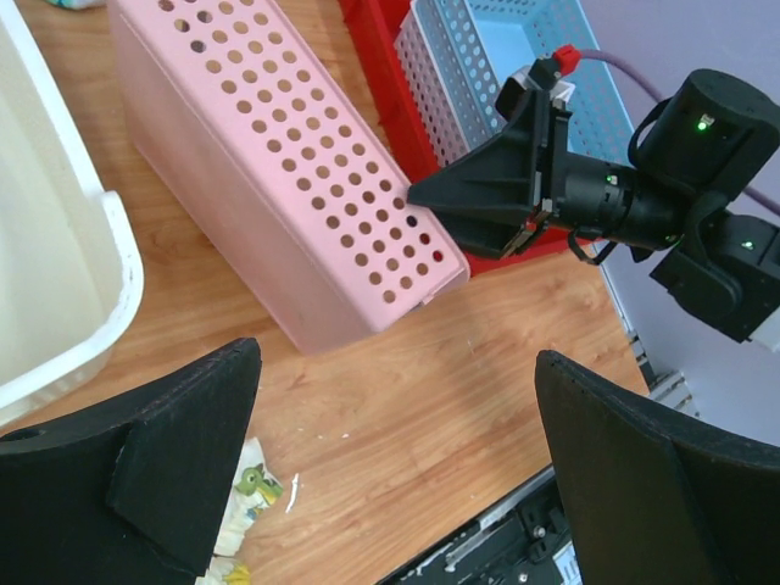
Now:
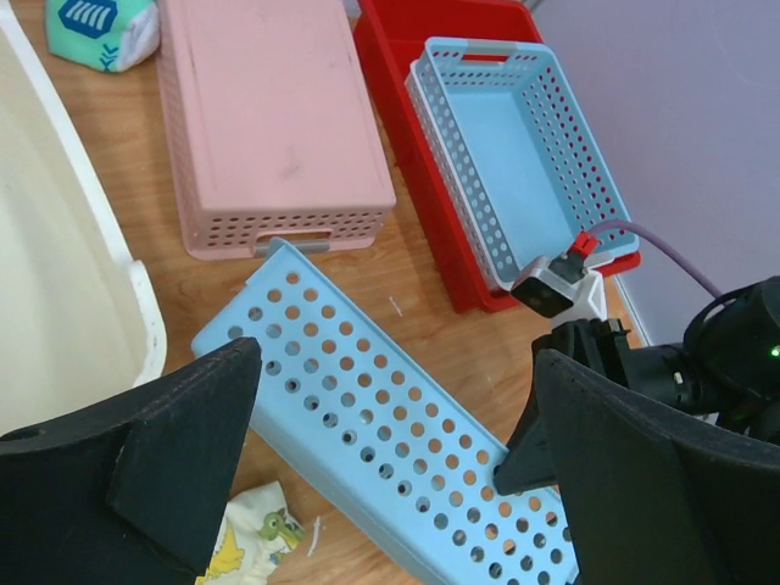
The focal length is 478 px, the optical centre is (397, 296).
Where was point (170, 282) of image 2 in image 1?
[143, 232]
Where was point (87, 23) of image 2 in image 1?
out of view
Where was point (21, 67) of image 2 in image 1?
out of view
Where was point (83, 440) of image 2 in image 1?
on the gripper
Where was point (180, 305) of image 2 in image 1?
[154, 256]
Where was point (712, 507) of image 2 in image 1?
on the gripper
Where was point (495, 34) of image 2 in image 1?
out of view
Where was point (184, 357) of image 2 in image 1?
[158, 310]
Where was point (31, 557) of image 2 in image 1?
on the gripper
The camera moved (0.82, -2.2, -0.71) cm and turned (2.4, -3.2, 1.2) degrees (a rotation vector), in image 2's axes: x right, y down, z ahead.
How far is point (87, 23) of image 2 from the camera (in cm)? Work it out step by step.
Match in image 1: out of view, so can't triangulate
Depth by eye ≈ 46.6 cm
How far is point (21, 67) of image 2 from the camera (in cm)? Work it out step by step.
Match in image 1: out of view, so can't triangulate
Depth by eye ≈ 29.9 cm
